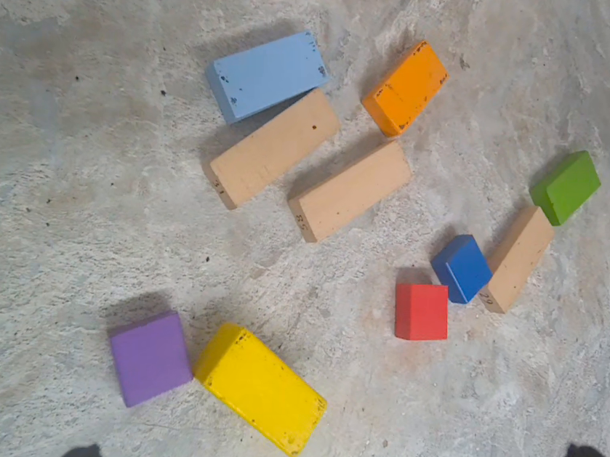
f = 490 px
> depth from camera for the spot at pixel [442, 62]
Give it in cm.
32 cm
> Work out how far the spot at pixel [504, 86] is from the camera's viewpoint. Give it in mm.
347 mm
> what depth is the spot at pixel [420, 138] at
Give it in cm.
31 cm
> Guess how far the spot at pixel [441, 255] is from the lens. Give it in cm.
31 cm
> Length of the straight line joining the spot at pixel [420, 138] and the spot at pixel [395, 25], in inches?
3 in
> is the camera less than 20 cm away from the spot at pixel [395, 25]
No
